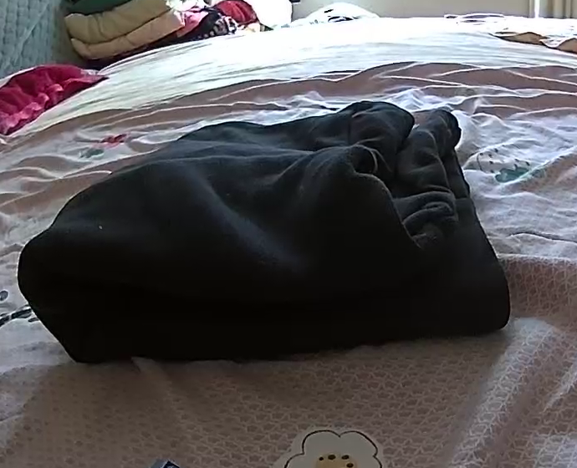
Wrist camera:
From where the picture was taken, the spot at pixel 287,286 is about 175 mm away.
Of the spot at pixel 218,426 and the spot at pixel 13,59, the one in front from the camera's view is the spot at pixel 218,426.
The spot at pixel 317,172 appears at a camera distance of 193 mm.
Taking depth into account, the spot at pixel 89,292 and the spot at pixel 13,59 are 1659 mm apart.
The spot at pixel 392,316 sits 181 mm from the camera.
